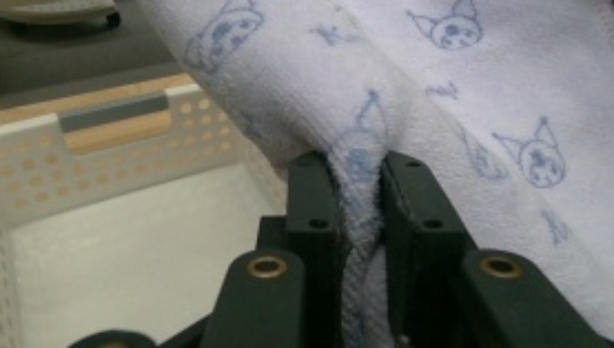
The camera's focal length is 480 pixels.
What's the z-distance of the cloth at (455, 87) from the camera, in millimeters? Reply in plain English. 173 millimetres.
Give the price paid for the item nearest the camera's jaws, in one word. Unknown
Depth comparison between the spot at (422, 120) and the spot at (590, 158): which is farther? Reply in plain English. The spot at (590, 158) is farther.
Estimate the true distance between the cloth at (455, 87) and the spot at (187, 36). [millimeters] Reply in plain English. Roughly 95 millimetres.
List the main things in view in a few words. Printed cloth, pale perforated basket, black gripper jaws
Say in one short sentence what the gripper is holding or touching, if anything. The gripper is pinching a whitish cloth with blue cartoon prints.
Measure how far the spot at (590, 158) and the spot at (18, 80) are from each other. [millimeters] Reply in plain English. They're about 1693 millimetres apart.
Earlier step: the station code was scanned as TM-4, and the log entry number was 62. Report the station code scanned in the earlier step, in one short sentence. The station code scanned was TM-4.
